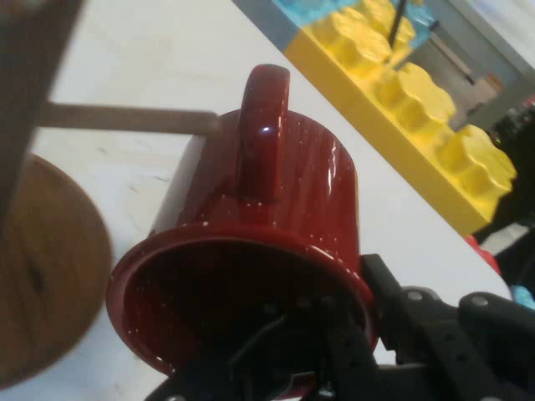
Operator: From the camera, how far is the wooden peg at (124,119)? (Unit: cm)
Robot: 19.1 centimetres
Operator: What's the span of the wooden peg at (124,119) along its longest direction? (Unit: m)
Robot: 0.061 metres
